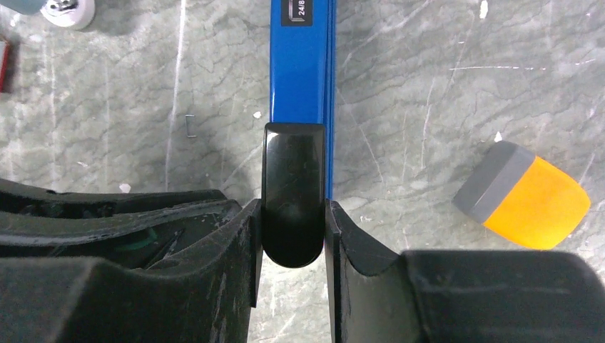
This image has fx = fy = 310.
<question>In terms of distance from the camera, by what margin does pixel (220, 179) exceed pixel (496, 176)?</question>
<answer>Relative to the camera, pixel (220, 179) is deeper than pixel (496, 176) by 0.035 m.</answer>
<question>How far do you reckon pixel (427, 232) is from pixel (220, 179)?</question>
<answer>Pixel (427, 232) and pixel (220, 179) are 0.129 m apart.</answer>
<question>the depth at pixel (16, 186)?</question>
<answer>From the look of it, pixel (16, 186) is 0.132 m from the camera.</answer>
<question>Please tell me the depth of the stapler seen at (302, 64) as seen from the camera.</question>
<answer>The range from the camera to the stapler seen at (302, 64) is 0.128 m.</answer>
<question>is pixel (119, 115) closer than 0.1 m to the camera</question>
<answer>No</answer>
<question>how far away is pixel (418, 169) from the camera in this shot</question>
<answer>Along the camera's viewing axis, pixel (418, 169) is 0.177 m out.</answer>
